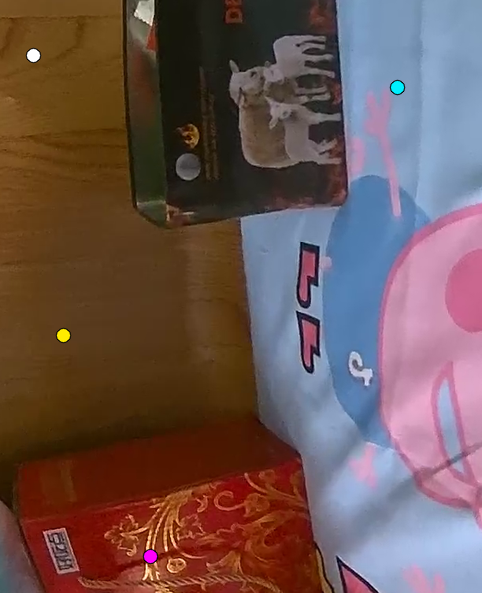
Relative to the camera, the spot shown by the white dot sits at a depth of 39 cm.
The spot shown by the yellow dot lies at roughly 44 cm from the camera.
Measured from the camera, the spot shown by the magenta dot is 36 cm away.
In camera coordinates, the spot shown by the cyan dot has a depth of 21 cm.
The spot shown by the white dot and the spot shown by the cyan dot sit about 30 cm from each other.
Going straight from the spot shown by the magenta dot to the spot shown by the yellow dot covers 17 cm.
